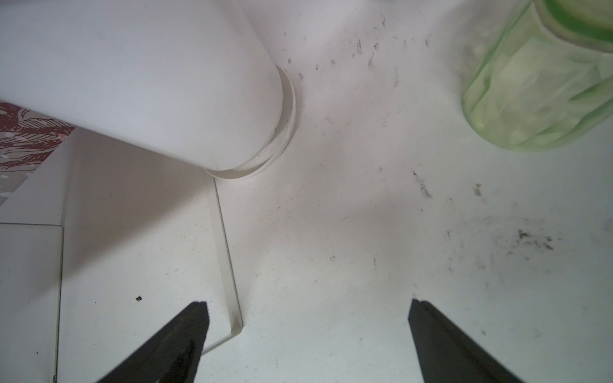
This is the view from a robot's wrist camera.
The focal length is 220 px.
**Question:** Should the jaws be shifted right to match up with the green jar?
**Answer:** yep

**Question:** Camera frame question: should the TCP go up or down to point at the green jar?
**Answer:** up

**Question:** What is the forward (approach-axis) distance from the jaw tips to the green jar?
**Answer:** 5.2 cm

